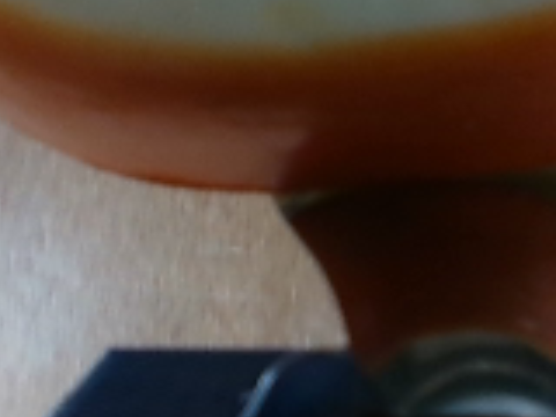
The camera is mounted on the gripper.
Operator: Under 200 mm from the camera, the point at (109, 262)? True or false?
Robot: False.
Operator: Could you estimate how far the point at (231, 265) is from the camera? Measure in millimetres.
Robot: It's roughly 258 mm from the lens.
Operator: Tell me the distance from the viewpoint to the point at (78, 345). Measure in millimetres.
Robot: Roughly 259 mm.
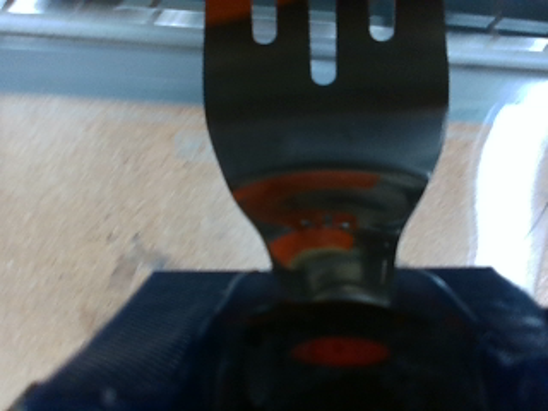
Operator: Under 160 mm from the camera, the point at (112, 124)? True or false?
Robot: False.
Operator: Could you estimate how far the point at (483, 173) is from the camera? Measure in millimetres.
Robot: It's roughly 295 mm from the lens.
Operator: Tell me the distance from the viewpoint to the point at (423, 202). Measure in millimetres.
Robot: Roughly 295 mm.
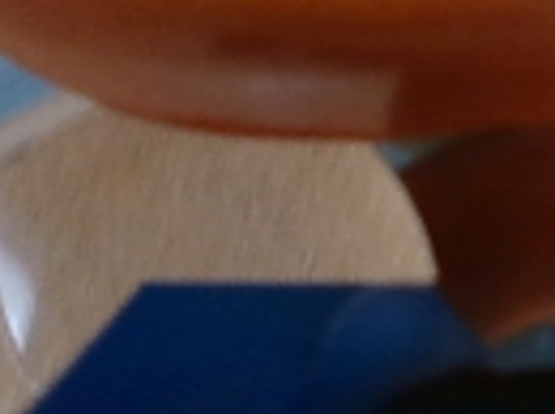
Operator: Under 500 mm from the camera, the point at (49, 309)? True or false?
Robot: True.
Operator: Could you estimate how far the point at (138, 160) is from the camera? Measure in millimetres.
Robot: It's roughly 401 mm from the lens.
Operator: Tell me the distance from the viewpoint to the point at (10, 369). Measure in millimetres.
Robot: Roughly 391 mm.
